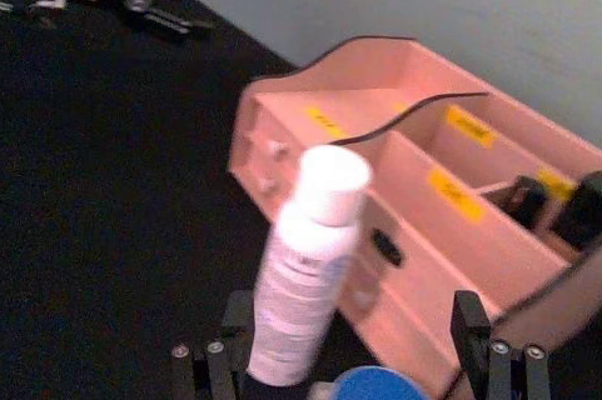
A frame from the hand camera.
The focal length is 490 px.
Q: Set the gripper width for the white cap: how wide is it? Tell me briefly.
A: That'd be about 1.3 inches.
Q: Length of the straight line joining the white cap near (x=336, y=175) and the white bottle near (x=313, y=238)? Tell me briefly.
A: Best guess: 1.3 inches.
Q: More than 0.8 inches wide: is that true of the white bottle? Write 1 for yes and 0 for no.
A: 1
